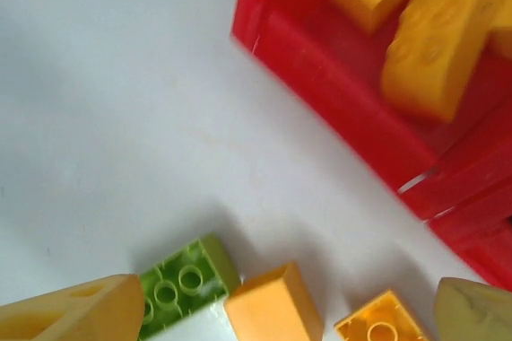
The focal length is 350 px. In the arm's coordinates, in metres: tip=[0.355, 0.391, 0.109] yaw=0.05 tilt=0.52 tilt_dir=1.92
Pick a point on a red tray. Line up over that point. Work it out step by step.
Red tray: pixel (437, 166)
Where the gripper would land: (318, 236)
Error right in the picture ~ 0.048 m
Error up in the picture ~ 0.036 m
Picture right, in the arm's axes = (cos(yaw), sin(yaw)) = (cos(0.05), sin(0.05)) = (0.999, 0.050)
Picture up, in the arm's axes = (-sin(yaw), cos(yaw)) = (-0.050, 0.999)
Move = error right * picture right + error up * picture up = 0.048 * (0.999, 0.050) + 0.036 * (-0.050, 0.999) = (0.046, 0.038) m
Goal = tip + move = (0.355, 0.391) + (0.046, 0.038) = (0.401, 0.429) m
Length of the move = sqrt(0.046**2 + 0.038**2) = 0.060 m
Lined up before moving (within 0.02 m)? 0.060 >= 0.02, so no
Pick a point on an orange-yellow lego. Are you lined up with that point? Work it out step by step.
Orange-yellow lego: pixel (433, 54)
Where the gripper would land: (318, 236)
Error right in the picture ~ 0.049 m
Error up in the picture ~ 0.082 m
Picture right, in the arm's axes = (cos(yaw), sin(yaw)) = (cos(0.05), sin(0.05)) = (0.999, 0.050)
Picture up, in the arm's axes = (-sin(yaw), cos(yaw)) = (-0.050, 0.999)
Move = error right * picture right + error up * picture up = 0.049 * (0.999, 0.050) + 0.082 * (-0.050, 0.999) = (0.045, 0.084) m
Goal = tip + move = (0.355, 0.391) + (0.045, 0.084) = (0.400, 0.475) m
Length of the move = sqrt(0.045**2 + 0.084**2) = 0.095 m
Lined up (within 0.02 m)? 0.095 >= 0.02, so no
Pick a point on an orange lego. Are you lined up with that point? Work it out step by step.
Orange lego: pixel (275, 319)
Where the gripper would land: (318, 236)
Error right in the picture ~ -0.017 m
Error up in the picture ~ -0.032 m
Picture right, in the arm's axes = (cos(yaw), sin(yaw)) = (cos(0.05), sin(0.05)) = (0.999, 0.050)
Picture up, in the arm's axes = (-sin(yaw), cos(yaw)) = (-0.050, 0.999)
Move = error right * picture right + error up * picture up = -0.017 * (0.999, 0.050) + (-0.032) * (-0.050, 0.999) = (-0.015, -0.033) m
Goal = tip + move = (0.355, 0.391) + (-0.015, -0.033) = (0.340, 0.358) m
Length of the move = sqrt((-0.015)**2 + (-0.033)**2) = 0.036 m
Lined up (within 0.02 m)? 0.036 >= 0.02, so no
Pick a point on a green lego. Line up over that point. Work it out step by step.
Green lego: pixel (198, 275)
Where the gripper would land: (318, 236)
Error right in the picture ~ -0.059 m
Error up in the picture ~ -0.018 m
Picture right, in the arm's axes = (cos(yaw), sin(yaw)) = (cos(0.05), sin(0.05)) = (0.999, 0.050)
Picture up, in the arm's axes = (-sin(yaw), cos(yaw)) = (-0.050, 0.999)
Move = error right * picture right + error up * picture up = -0.059 * (0.999, 0.050) + (-0.018) * (-0.050, 0.999) = (-0.058, -0.021) m
Goal = tip + move = (0.355, 0.391) + (-0.058, -0.021) = (0.297, 0.370) m
Length of the move = sqrt((-0.058)**2 + (-0.021)**2) = 0.062 m
Lined up before moving (within 0.02 m)? 0.062 >= 0.02, so no
